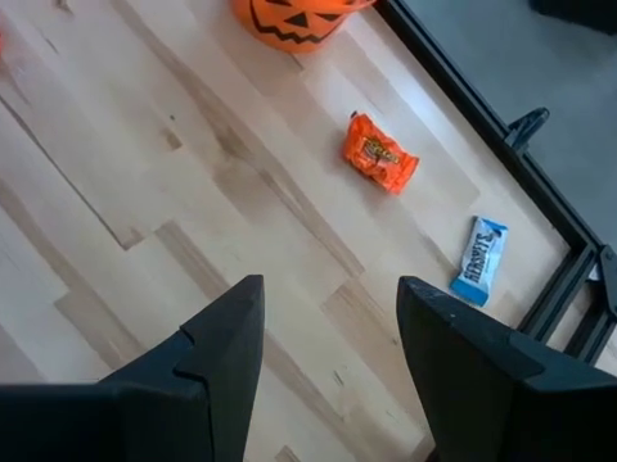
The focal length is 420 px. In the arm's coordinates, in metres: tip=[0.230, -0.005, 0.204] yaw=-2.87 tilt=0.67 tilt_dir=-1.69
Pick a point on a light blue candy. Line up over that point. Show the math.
Light blue candy: pixel (480, 259)
Spot straight below the gripper: (231, 322)
Error right in the picture ≈ 0.228 m
Error up in the picture ≈ 0.059 m
Picture right, in the arm's axes = (cos(yaw), sin(yaw)) = (cos(-2.87), sin(-2.87)) = (-0.963, -0.268)
Picture up, in the arm's axes = (-sin(yaw), cos(yaw)) = (0.268, -0.963)
Move = error right × picture right + error up × picture up = 0.228 × (-0.963, -0.268) + 0.059 × (0.268, -0.963) = (-0.204, -0.118) m
Goal = tip + move = (0.230, -0.005) + (-0.204, -0.118) = (0.026, -0.123) m
Distance to move = √((-0.204)² + (-0.118)²) = 0.236 m
Lined up already (within 0.02 m)? 0.236 ≥ 0.02, so no
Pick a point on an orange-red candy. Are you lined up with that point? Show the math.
Orange-red candy: pixel (381, 153)
Spot straight below the gripper: (231, 322)
Error right in the picture ≈ 0.130 m
Error up in the picture ≈ 0.154 m
Picture right, in the arm's axes = (cos(yaw), sin(yaw)) = (cos(-2.87), sin(-2.87)) = (-0.963, -0.268)
Picture up, in the arm's axes = (-sin(yaw), cos(yaw)) = (0.268, -0.963)
Move = error right × picture right + error up × picture up = 0.130 × (-0.963, -0.268) + 0.154 × (0.268, -0.963) = (-0.084, -0.183) m
Goal = tip + move = (0.230, -0.005) + (-0.084, -0.183) = (0.146, -0.188) m
Distance to move = √((-0.084)² + (-0.183)²) = 0.201 m
Lined up (within 0.02 m)? 0.201 ≥ 0.02, so no
